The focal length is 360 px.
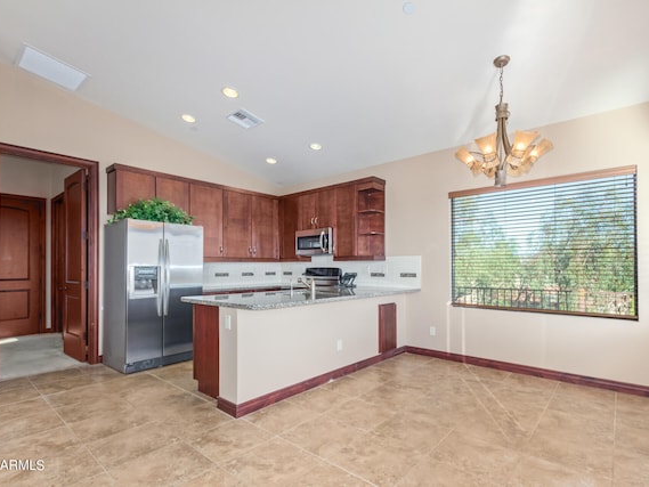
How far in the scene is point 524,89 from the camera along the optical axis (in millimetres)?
3245

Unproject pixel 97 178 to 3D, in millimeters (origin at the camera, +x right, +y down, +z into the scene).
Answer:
(-2788, -799, 4480)

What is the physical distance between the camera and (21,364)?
436 cm

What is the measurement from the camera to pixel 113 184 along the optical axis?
14.7 ft

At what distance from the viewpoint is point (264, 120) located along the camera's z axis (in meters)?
4.38

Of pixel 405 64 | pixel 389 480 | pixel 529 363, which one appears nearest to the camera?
pixel 389 480

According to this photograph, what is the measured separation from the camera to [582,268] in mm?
3598

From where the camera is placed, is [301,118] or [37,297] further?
[37,297]

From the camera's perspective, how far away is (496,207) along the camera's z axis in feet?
13.8

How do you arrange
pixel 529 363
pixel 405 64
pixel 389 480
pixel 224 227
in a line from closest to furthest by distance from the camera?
pixel 389 480, pixel 405 64, pixel 529 363, pixel 224 227

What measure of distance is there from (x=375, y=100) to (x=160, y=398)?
353cm

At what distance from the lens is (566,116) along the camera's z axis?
11.8 ft

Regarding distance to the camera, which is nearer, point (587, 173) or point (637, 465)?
point (637, 465)

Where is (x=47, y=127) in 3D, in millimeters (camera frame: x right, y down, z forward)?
(-3132, -1315, 4129)

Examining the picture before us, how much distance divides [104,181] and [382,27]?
377 centimetres

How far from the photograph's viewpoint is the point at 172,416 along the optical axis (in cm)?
287

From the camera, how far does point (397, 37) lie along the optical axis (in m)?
2.82

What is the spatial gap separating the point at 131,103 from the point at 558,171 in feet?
15.9

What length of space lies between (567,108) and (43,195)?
25.9 feet

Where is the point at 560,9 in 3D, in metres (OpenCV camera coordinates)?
(1.58, -1.57, 2.39)

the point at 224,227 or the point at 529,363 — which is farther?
the point at 224,227

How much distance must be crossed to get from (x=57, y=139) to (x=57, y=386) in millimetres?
2704

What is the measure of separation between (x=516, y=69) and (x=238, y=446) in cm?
358
